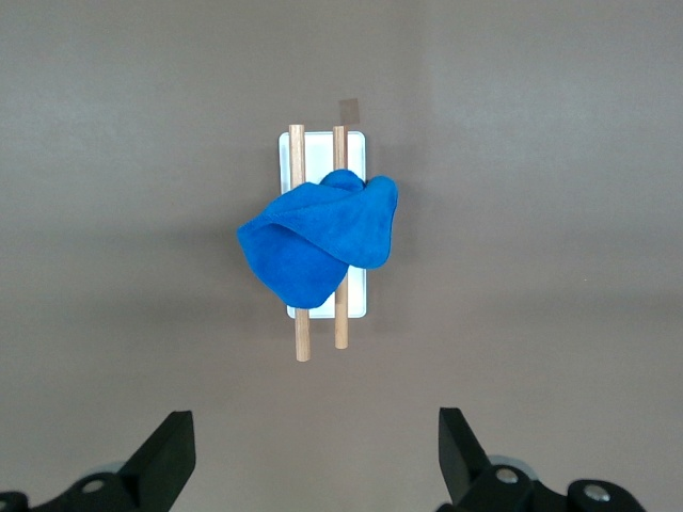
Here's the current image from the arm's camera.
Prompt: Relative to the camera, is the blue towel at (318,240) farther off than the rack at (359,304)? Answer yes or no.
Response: no

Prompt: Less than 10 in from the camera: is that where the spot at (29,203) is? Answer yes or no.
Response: no

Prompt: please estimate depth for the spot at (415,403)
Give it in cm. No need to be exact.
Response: 59 cm

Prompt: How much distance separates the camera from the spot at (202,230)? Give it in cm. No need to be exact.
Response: 54 cm

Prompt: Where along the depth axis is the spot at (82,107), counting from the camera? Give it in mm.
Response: 500 mm

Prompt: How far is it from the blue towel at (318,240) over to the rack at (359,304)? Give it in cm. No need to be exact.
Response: 21 cm

